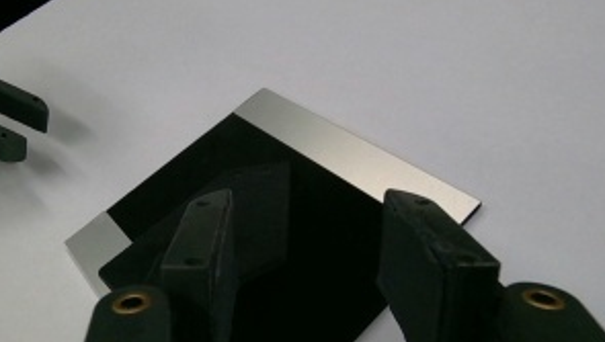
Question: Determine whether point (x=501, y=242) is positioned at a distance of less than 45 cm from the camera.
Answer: yep

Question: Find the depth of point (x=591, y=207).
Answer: 20.9 cm

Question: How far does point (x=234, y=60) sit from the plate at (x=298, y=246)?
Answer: 17.5 cm

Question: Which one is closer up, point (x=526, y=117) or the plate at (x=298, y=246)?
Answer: the plate at (x=298, y=246)

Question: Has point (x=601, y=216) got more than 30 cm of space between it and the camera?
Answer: nope

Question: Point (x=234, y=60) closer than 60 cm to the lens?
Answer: yep

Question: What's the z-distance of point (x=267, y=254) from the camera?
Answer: 21.5 cm

